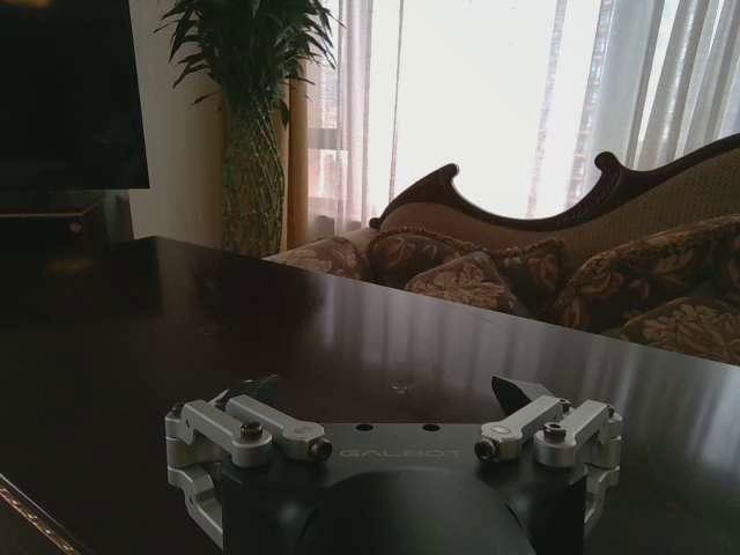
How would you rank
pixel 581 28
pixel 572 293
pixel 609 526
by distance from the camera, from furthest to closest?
pixel 581 28
pixel 572 293
pixel 609 526

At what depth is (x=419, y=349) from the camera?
452 mm

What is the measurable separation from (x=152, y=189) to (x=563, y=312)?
7.405ft

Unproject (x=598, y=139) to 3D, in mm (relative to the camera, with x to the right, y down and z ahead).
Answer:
(1035, -624, 1993)

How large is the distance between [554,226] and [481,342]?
51.14 inches

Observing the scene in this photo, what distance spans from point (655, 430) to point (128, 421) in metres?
0.397

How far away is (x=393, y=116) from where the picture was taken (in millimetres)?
2426

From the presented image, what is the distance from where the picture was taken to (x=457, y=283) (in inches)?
56.46

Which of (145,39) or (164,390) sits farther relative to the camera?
(145,39)

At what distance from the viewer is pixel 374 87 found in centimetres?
245.1

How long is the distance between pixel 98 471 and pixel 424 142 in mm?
2309

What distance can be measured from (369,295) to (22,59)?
2.172m

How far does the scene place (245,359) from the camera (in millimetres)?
423

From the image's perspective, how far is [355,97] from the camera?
2.494m

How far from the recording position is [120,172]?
2.196 meters

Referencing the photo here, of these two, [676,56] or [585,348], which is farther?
[676,56]

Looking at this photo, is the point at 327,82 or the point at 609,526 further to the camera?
the point at 327,82

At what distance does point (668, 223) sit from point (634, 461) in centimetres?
133.5

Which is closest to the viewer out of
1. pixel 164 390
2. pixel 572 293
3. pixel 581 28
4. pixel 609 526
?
pixel 609 526

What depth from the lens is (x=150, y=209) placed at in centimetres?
258.1

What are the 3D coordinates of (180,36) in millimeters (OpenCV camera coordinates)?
(-792, -1048, 1928)

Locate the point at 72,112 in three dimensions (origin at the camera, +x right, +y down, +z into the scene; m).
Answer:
(-1.333, -0.761, 2.036)

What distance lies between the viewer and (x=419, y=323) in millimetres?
510
